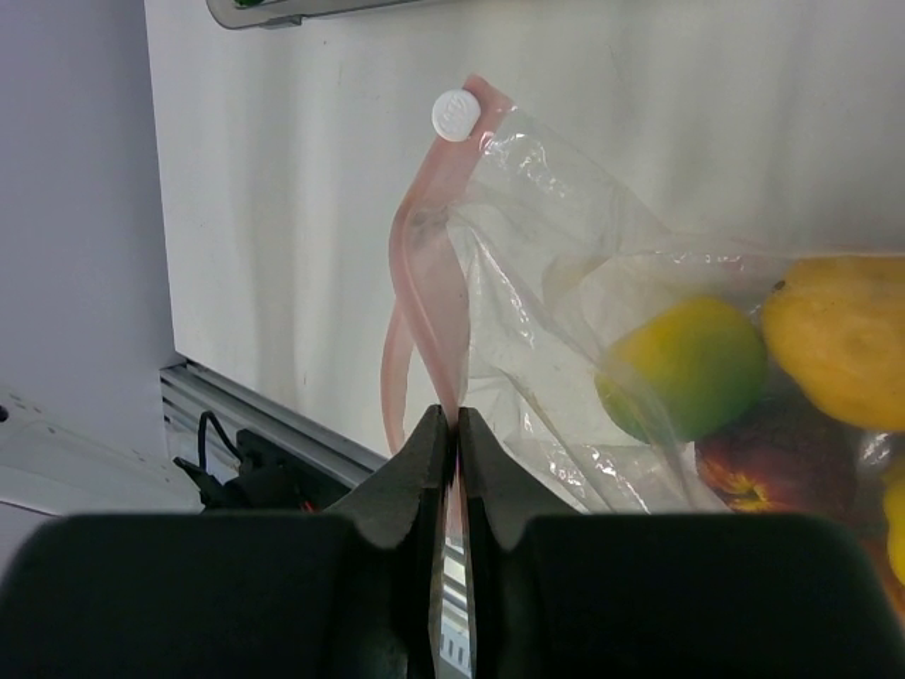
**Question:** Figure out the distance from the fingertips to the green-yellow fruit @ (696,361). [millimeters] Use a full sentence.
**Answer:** The distance separating the green-yellow fruit @ (696,361) from the fingertips is 162 millimeters.

